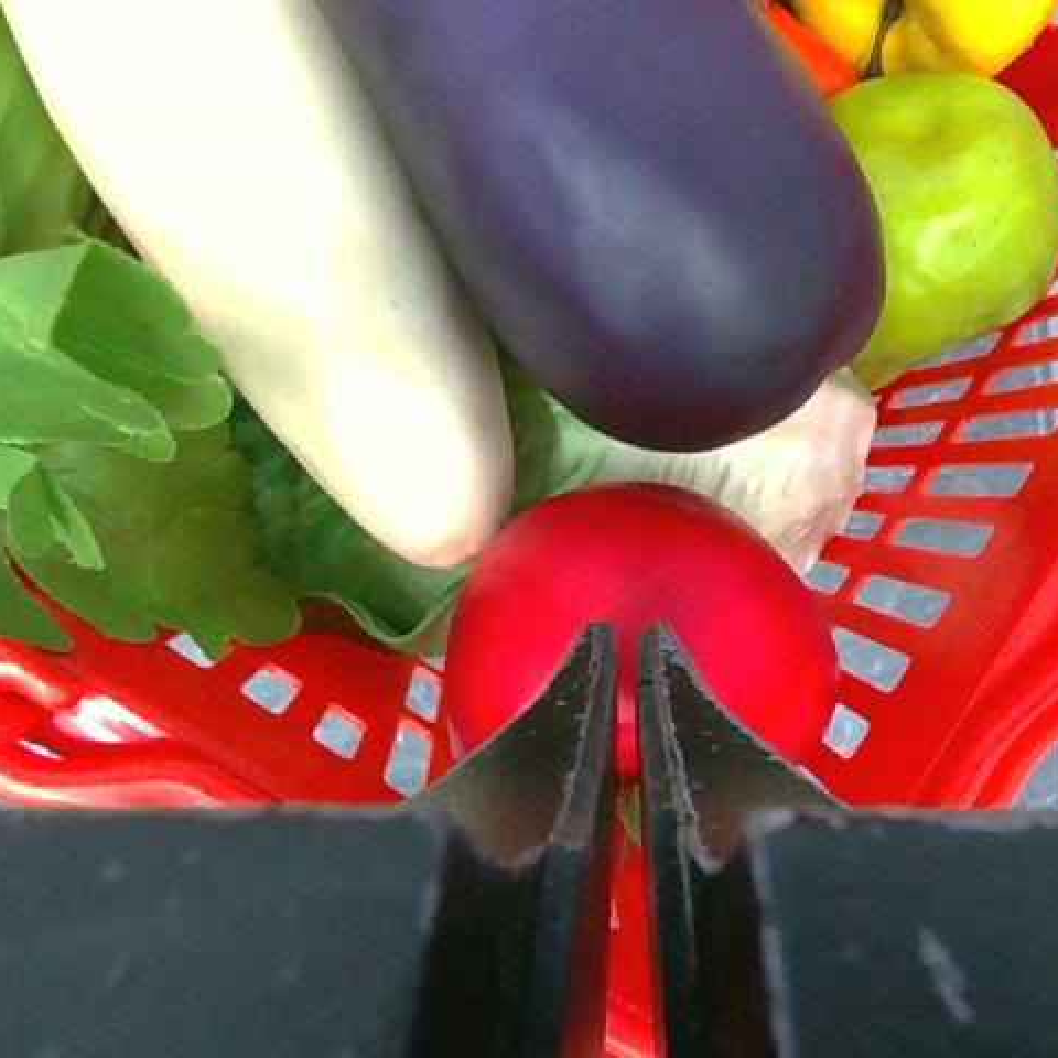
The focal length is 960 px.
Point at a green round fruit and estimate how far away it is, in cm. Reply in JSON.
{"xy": [948, 142], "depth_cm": 21.9}
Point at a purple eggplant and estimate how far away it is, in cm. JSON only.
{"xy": [618, 144], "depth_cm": 15.1}
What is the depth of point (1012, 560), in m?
0.19
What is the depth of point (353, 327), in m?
0.18
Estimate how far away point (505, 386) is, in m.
0.21
